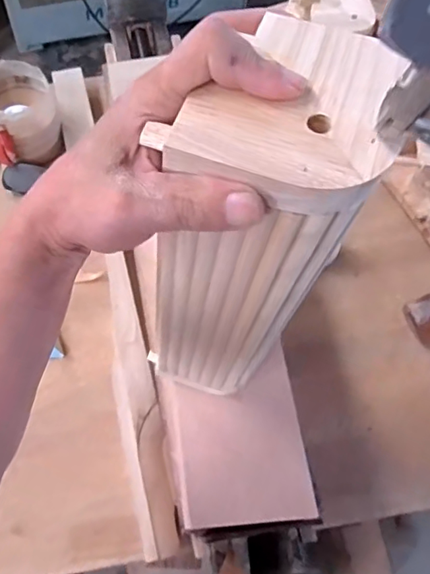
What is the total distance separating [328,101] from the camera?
0.798 ft

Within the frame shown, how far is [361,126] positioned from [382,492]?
625mm

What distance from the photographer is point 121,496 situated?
683 millimetres

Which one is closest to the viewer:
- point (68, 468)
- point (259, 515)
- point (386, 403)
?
point (259, 515)

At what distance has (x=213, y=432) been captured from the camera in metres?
0.547

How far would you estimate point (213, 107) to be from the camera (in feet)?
0.769

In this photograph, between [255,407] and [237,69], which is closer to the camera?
[237,69]

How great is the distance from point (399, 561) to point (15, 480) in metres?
1.194

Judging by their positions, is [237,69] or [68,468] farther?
[68,468]

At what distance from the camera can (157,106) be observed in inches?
9.29

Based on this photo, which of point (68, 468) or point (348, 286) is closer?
point (68, 468)

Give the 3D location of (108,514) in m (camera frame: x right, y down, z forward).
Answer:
(-0.141, 0.292, 0.674)

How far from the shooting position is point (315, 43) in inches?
10.18

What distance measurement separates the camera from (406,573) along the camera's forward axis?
1485 millimetres

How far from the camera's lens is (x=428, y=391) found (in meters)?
0.775

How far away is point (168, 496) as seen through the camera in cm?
65.5

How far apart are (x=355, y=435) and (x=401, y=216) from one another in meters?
0.358

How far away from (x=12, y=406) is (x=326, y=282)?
0.633m

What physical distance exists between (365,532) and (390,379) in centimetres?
83.3

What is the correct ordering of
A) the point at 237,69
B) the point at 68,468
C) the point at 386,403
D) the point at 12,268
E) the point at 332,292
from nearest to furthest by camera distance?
the point at 237,69
the point at 12,268
the point at 68,468
the point at 386,403
the point at 332,292

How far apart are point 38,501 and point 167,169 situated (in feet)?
1.907

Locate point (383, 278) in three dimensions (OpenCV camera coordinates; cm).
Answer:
(24.9, -1.5, 85.7)

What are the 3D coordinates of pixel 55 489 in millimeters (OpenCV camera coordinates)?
(-213, 266, 676)
